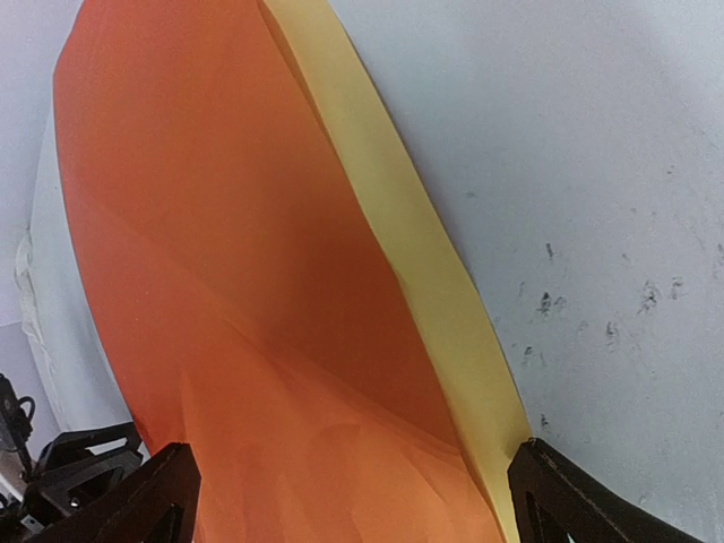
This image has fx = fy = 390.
Input: How far do I shift left or right to line up with the orange underside at (260, 338)? Answer in inches. Leave out the unit. Count right as positive.
Output: -1.5
Input: What distance separates the orange underside at (260, 338) from the camera? Answer in inches. Leave out the unit.
Output: 5.8
